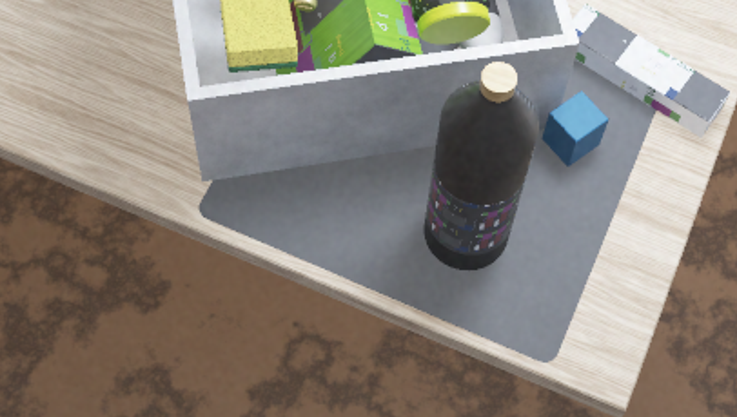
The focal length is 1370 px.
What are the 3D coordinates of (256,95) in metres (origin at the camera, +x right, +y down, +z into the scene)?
(-0.105, -0.107, 1.298)

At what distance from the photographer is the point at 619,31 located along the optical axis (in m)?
1.49

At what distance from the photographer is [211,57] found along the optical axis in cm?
149.9

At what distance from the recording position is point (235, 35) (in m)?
1.37

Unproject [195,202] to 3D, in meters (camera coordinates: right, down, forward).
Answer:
(-0.179, -0.007, 1.428)

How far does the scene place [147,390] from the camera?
2.30m

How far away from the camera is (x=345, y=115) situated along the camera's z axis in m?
1.36

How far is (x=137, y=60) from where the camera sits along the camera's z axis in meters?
1.50

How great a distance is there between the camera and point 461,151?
3.910ft

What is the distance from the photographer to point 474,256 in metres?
1.37

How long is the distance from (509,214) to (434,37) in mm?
201
